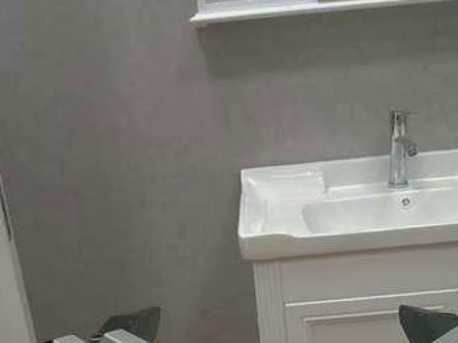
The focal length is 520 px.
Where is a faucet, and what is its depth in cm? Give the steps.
Position in the image: (402, 145)
Opposite edges: (402, 188), (404, 112)
Size in pixels = sqrt((404 - 402)^2 + (188 - 112)^2) = 76 px
Actual size ≈ 18.3 cm
Distance = focal length * actual size / size in pixels = 520 * 18.3 / 76 = 125.2 cm
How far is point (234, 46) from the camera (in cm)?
122.0
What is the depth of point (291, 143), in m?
1.282
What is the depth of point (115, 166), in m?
1.289
